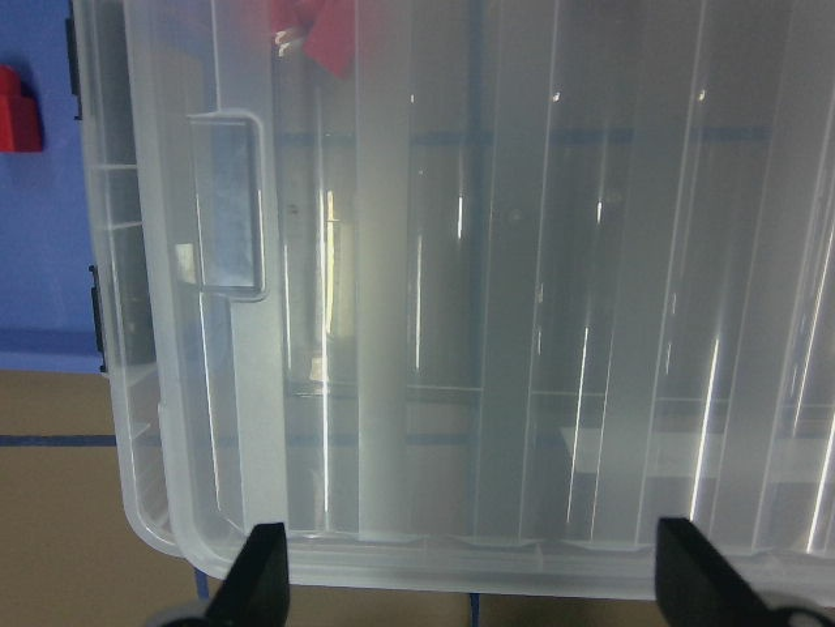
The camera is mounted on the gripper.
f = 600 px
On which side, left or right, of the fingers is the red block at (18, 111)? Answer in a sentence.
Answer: With the gripper as reference, the red block at (18, 111) sits to the left.
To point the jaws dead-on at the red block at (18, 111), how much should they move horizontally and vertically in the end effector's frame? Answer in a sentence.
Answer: The sideways and vertical offset from the gripper's axis to the red block at (18, 111) is 29.0 centimeters to the left and 16.8 centimeters up.
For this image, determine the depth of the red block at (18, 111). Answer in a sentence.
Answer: Measured from the camera, the red block at (18, 111) is 41.2 centimeters away.
